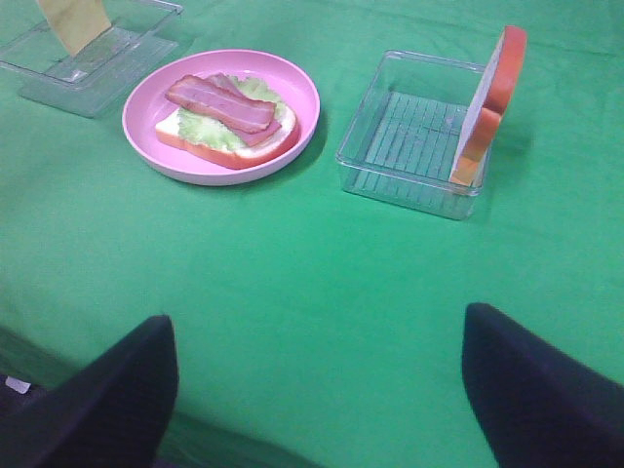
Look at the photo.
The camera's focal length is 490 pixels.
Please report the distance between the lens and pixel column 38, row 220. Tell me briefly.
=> 17.8 in, roughly.
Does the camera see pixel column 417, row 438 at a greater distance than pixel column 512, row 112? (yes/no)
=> No
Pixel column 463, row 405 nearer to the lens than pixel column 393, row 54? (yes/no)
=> Yes
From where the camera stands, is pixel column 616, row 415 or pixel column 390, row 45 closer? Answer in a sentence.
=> It looks like pixel column 616, row 415 is nearer.
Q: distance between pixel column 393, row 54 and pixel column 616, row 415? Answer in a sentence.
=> I'd say 21.0 in.
